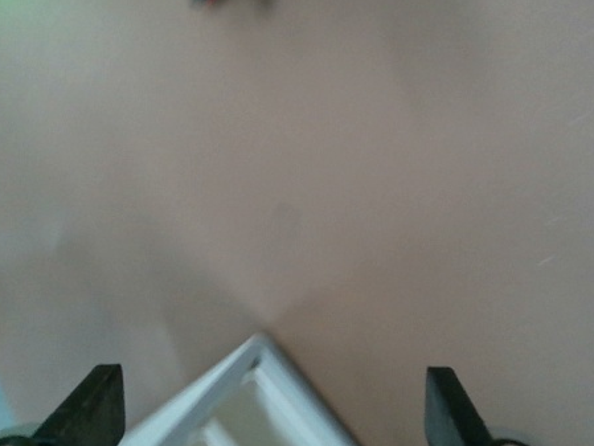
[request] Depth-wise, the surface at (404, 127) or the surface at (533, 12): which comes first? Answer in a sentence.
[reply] That would be the surface at (533, 12).
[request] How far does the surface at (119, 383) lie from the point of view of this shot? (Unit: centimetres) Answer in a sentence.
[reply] That's 15.2 centimetres.
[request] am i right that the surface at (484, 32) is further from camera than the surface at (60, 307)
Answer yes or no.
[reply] No
